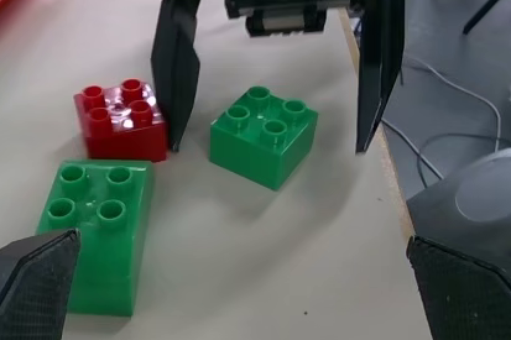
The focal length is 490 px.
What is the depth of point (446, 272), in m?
0.088
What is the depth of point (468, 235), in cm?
35.3
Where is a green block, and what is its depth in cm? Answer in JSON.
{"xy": [261, 139], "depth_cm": 18.4}
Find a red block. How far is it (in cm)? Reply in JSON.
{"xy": [124, 124], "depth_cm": 19.4}
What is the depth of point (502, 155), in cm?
34.0
